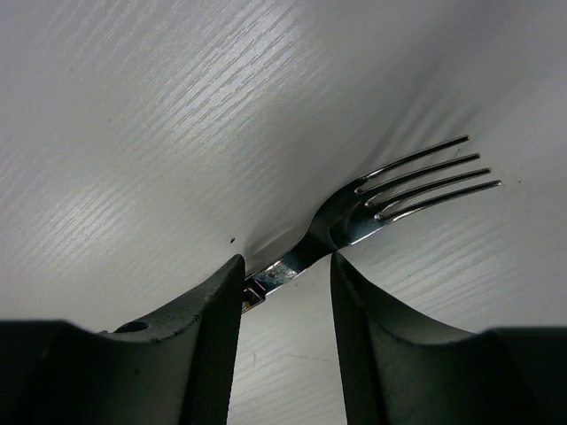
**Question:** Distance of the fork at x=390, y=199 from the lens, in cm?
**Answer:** approximately 13.3 centimeters

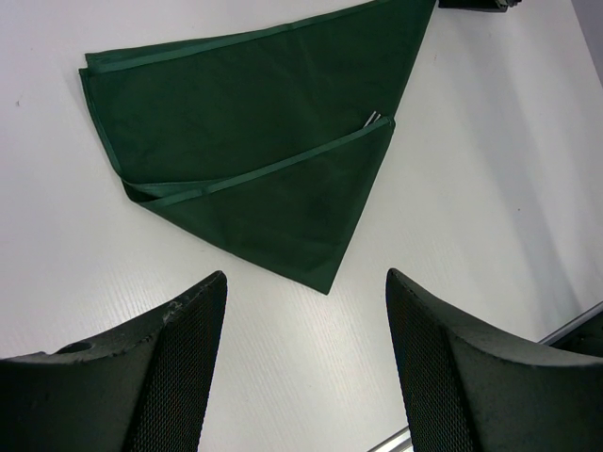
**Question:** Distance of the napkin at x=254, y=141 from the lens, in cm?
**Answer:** approximately 42.1 centimeters

